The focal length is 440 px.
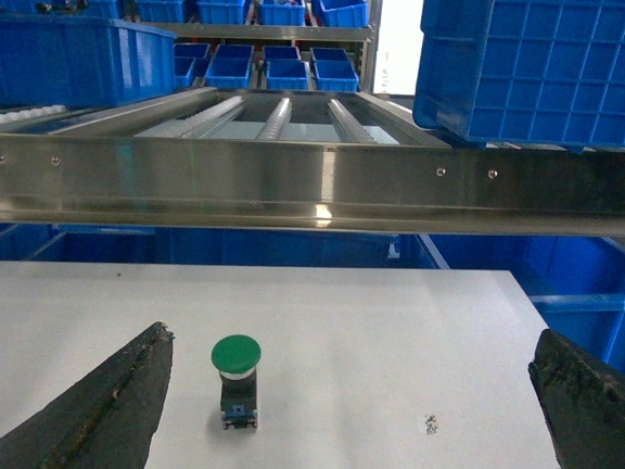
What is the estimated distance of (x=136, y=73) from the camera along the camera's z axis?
3.226ft

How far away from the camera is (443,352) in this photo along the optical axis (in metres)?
0.45

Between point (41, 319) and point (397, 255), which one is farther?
point (397, 255)

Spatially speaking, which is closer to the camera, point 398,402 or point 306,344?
point 398,402

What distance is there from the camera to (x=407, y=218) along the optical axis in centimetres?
48.9

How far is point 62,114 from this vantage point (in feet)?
2.74

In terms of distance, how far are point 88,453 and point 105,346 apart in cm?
40.4

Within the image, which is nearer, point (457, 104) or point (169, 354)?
point (169, 354)

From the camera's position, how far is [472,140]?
17.69 inches

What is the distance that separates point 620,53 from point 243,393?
458mm

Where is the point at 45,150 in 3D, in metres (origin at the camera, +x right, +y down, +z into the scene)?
(-0.272, -0.086, 0.439)

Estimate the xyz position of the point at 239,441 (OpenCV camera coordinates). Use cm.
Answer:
(-5.9, 16.7, 34.7)

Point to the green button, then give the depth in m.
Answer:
[237, 378], 0.326 m

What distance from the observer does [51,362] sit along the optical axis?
1.336 ft

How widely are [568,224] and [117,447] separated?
529 millimetres

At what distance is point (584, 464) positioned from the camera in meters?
0.08

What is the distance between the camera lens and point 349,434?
0.36 metres

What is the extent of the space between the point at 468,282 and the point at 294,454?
12.72 inches
